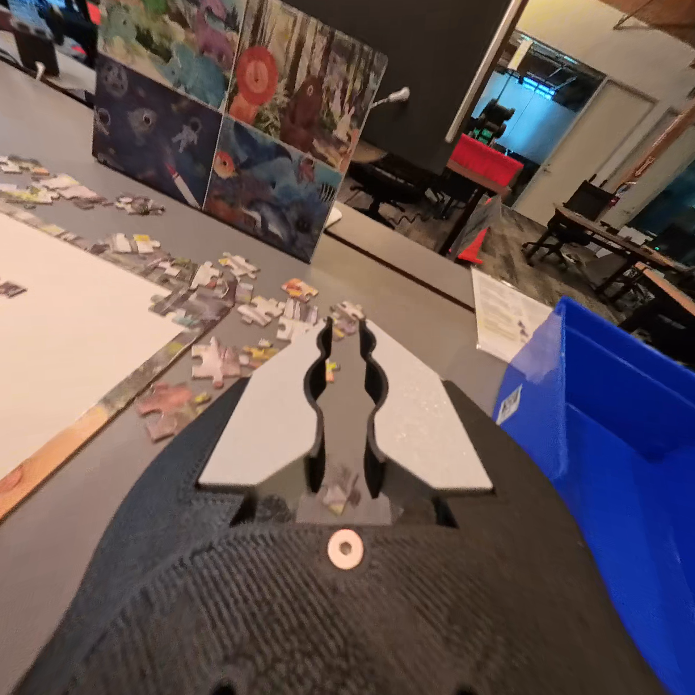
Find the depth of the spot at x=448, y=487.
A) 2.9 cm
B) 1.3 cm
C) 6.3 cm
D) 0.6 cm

C)

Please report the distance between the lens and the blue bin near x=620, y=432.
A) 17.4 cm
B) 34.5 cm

B)

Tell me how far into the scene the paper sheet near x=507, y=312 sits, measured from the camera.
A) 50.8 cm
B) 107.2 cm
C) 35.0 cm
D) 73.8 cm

A)

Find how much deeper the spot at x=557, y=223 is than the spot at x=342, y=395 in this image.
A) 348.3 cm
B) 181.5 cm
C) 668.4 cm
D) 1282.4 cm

A)

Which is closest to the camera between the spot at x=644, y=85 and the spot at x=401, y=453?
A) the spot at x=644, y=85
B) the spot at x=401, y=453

B)

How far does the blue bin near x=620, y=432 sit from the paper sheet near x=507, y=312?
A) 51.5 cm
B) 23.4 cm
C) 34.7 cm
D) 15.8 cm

B)

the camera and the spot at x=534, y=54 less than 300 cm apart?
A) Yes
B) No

B)

